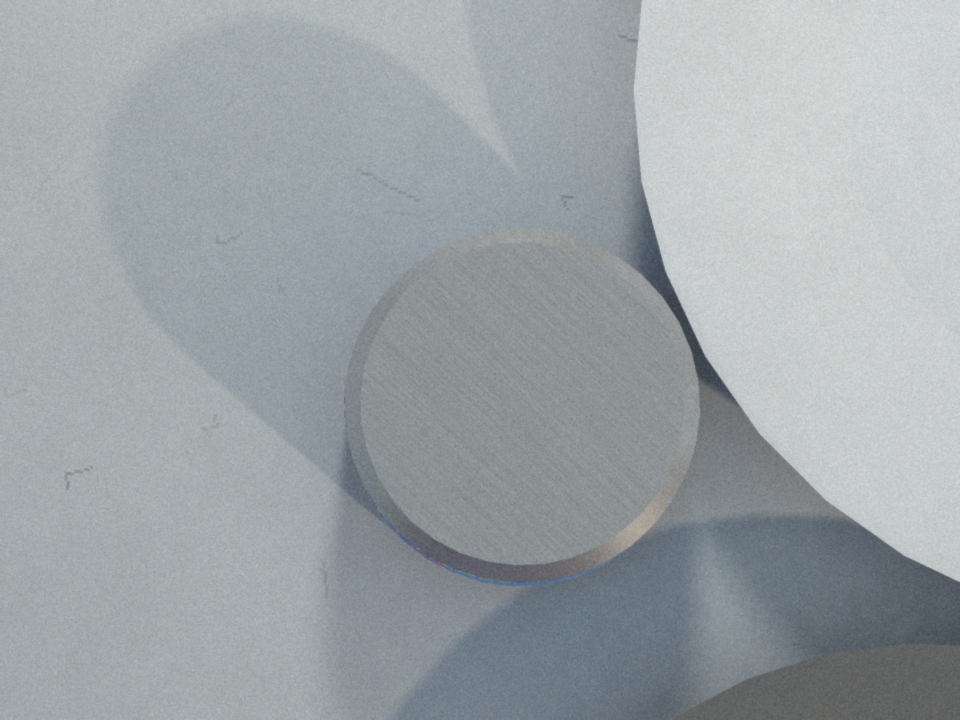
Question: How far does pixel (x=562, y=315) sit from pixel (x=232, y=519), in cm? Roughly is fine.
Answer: 10 cm

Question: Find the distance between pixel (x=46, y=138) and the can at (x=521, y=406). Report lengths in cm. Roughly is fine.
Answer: 14 cm

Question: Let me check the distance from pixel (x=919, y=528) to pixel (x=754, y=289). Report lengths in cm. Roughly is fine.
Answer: 7 cm

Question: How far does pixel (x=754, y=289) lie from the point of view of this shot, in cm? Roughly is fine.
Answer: 69 cm

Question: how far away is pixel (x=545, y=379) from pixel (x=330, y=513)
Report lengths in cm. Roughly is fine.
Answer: 7 cm

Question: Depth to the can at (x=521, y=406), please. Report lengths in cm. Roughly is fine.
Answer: 67 cm

